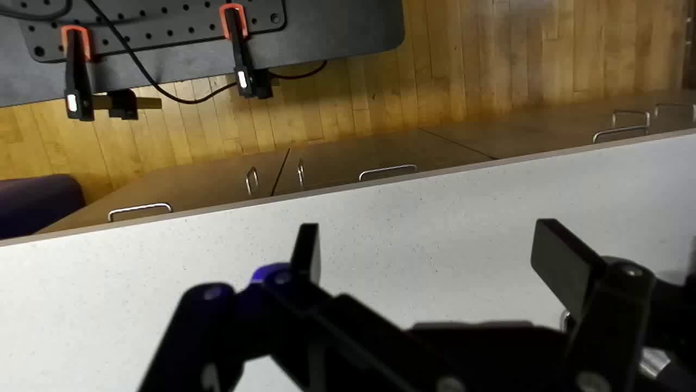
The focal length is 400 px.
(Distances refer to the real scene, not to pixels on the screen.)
**How far does the point at (59, 214) sit from the point at (64, 133)?**
Approximately 0.28 metres.

**Now determine: the point at (355, 226) or the point at (59, 214), which is farther from the camera?**
The point at (59, 214).

**Which is closer to where the photo was taken from, the point at (64, 133) or the point at (359, 176)?**
The point at (359, 176).

